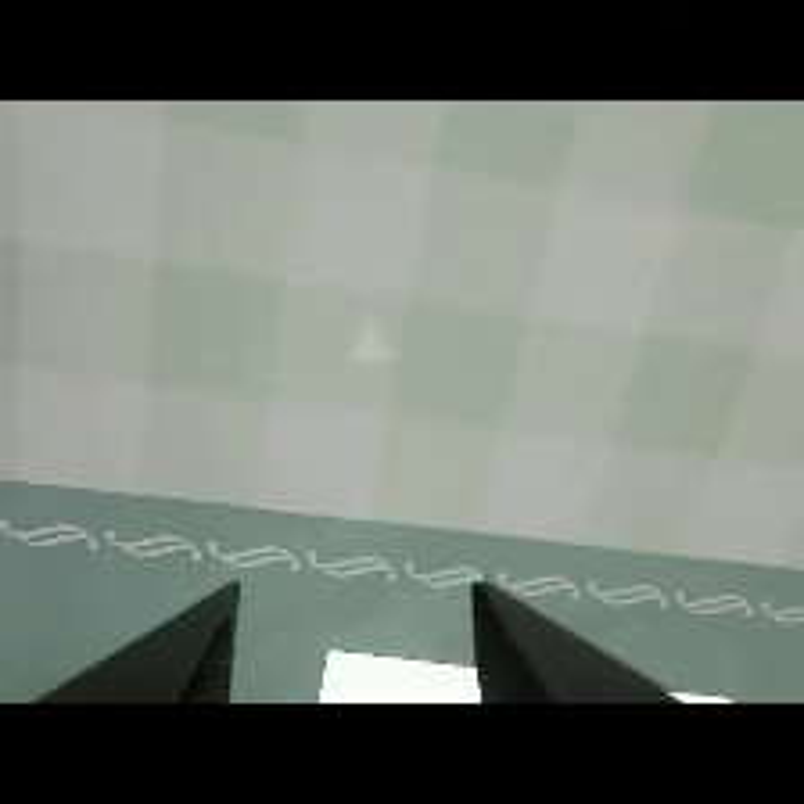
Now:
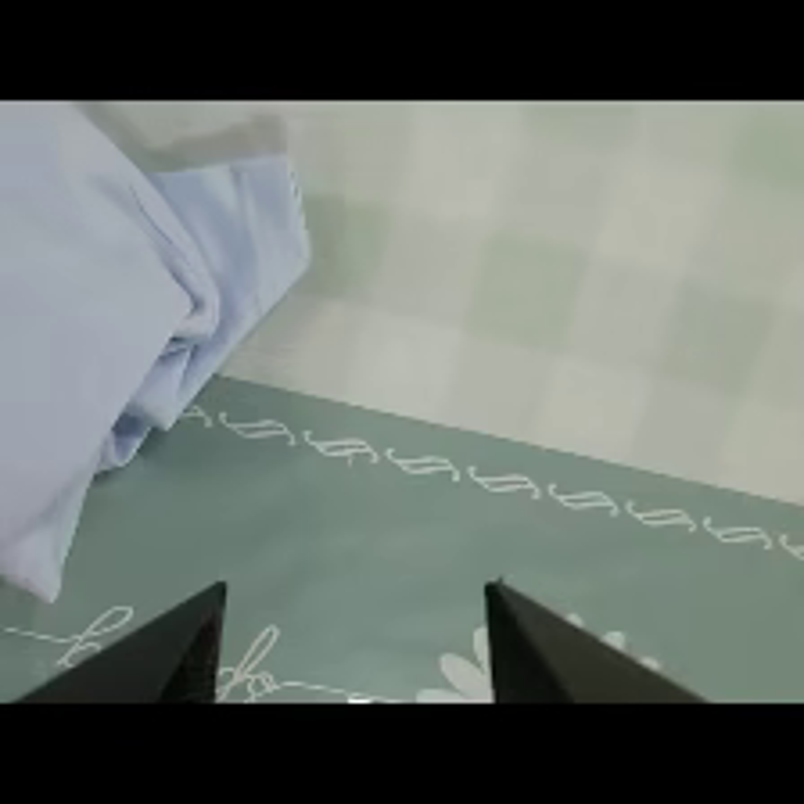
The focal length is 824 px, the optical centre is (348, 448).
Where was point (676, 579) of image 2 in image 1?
[648, 657]
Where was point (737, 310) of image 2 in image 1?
[704, 364]
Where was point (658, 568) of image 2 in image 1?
[628, 648]
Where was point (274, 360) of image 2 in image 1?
[163, 468]
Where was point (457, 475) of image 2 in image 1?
[393, 574]
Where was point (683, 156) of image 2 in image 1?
[632, 191]
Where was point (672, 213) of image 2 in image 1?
[623, 260]
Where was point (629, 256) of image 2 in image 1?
[575, 313]
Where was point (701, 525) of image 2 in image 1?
[673, 599]
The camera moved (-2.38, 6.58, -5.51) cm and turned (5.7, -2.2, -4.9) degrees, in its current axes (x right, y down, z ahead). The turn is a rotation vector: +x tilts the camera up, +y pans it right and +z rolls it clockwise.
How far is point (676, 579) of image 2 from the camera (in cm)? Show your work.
Match in image 1: (648, 657)
Lens distortion: small
Without the rotation = (648, 657) rotated by (-5.7, 2.2, 4.9) degrees = (671, 778)
Disparity in y = 778 - 579 = 199 px
Pixels from centre = 778 - 448 = 330 px
Depth = (focal length * move down - pixels from centre * move ahead) / disparity = (824 * 6.58 - 330 * (-5.51)) / 199 = (5421.92 - (-1818.3)) / 199 = 7240.22 / 199 = 36.4 cm
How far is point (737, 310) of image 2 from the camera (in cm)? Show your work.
Match in image 1: (704, 364)
Lens distortion: small
Without the rotation = (704, 364) rotated by (-5.7, 2.2, 4.9) degrees = (743, 478)
Disparity in y = 478 - 310 = 168 px
Pixels from centre = 478 - 448 = 30 px
Depth = (focal length * move down - pixels from centre * move ahead) / disparity = (824 * 6.58 - 30 * (-5.51)) / 168 = (5421.92 - (-165.3)) / 168 = 5587.22 / 168 = 33.3 cm
